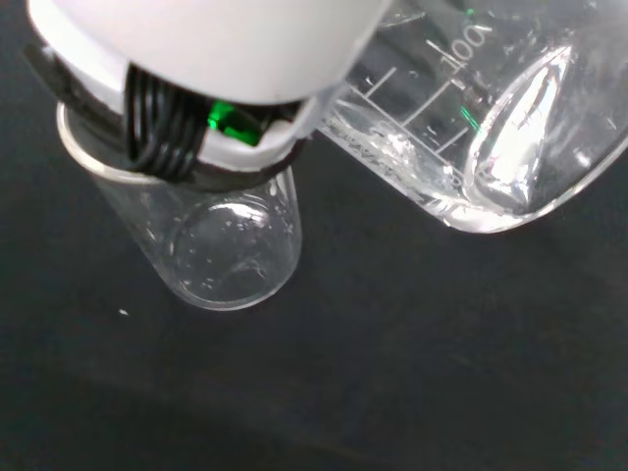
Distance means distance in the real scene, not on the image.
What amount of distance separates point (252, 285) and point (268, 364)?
3.5cm

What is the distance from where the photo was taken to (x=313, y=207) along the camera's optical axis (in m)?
0.274

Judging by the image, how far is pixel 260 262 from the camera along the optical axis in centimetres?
25.9

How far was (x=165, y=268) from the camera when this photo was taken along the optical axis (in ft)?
0.842

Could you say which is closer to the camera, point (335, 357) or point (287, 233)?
point (335, 357)

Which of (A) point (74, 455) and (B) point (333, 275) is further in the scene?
(B) point (333, 275)

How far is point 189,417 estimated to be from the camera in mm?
230

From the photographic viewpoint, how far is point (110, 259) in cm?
26.6

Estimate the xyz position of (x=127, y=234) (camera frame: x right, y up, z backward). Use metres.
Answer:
(-0.086, 0.001, -0.273)

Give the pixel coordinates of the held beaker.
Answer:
[470, 129]

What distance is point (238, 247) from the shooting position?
262 mm

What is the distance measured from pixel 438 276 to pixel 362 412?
66mm

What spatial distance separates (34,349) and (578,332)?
0.717 feet

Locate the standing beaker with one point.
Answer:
[211, 245]

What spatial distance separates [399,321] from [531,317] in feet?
0.172

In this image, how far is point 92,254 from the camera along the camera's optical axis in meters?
0.268

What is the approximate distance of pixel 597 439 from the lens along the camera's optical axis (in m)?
0.219

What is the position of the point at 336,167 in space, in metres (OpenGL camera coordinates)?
(0.009, 0.033, -0.285)
